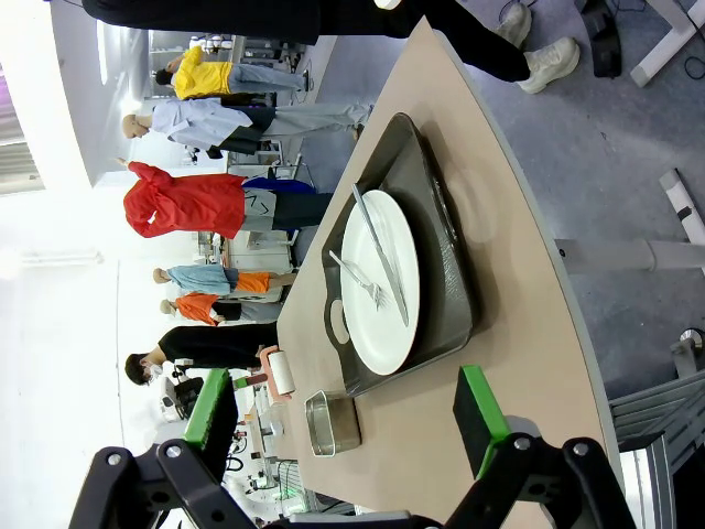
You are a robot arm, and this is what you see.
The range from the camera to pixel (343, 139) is 319 cm.
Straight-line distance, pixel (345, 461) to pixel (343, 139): 284 cm.
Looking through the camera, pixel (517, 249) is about 33 cm away.
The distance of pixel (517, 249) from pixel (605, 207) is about 99 cm.
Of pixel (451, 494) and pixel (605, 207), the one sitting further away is pixel (605, 207).
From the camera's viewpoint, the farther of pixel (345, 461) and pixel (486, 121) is pixel (345, 461).
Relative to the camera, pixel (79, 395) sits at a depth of 344 cm.
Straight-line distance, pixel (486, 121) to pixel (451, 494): 42 cm.
